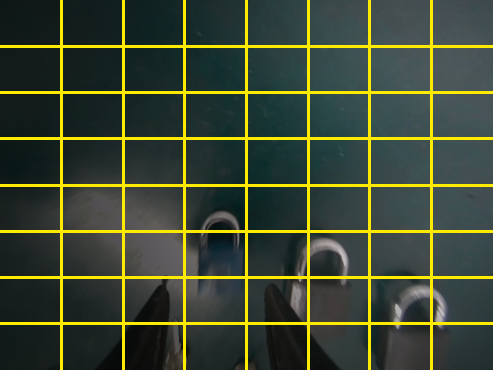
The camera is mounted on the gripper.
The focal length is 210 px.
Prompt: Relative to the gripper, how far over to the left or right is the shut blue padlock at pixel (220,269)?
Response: Right 3mm.

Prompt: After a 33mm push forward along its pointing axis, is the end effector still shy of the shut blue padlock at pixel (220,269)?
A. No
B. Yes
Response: A.

